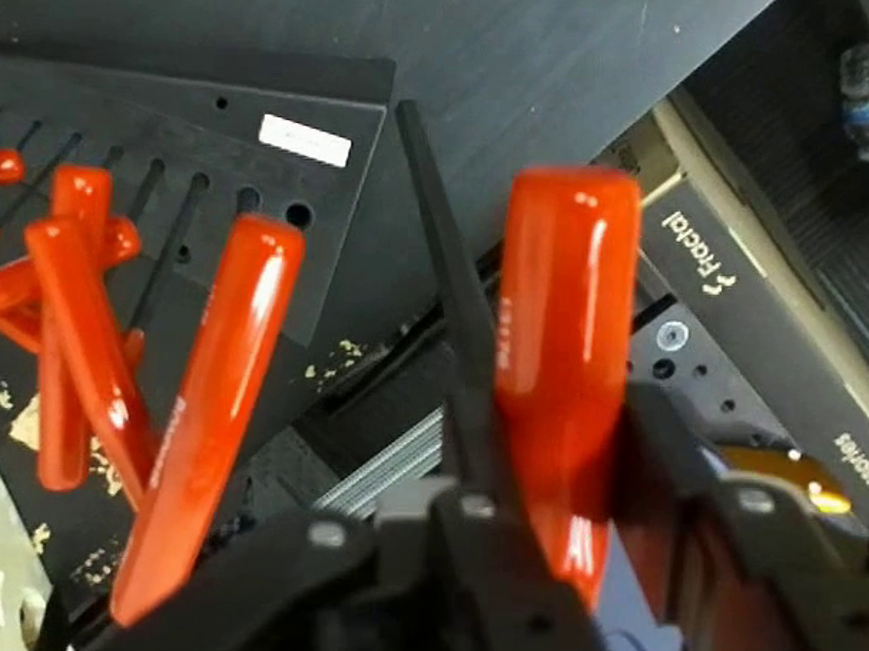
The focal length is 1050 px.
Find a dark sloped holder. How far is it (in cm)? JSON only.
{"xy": [329, 90], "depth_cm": 52.3}
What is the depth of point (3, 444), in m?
0.60
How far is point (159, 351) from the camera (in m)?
0.58
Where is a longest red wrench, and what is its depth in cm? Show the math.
Location: (569, 268)
Opposite edges: (495, 379), (625, 390)
Apparent size = sqrt((625 - 495)^2 + (390 - 379)^2) = 130 px
Actual size ≈ 2.0 cm
Depth = focal length * actual size / apparent size = 1050 * 2.0 / 130 = 16.2 cm
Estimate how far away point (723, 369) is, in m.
0.51
